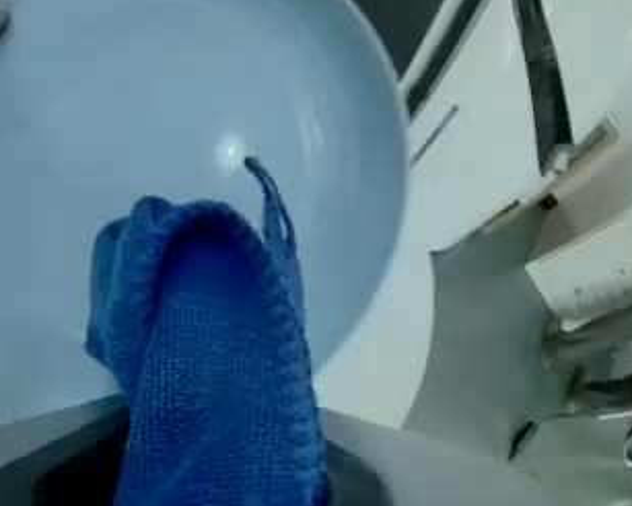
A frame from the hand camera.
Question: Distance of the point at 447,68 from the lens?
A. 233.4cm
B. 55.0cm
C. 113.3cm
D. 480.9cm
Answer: B.

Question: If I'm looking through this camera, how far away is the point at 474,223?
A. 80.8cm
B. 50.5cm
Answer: A.

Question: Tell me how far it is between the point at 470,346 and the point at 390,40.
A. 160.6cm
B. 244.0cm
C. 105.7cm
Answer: C.

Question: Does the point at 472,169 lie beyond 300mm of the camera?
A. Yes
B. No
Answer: A.

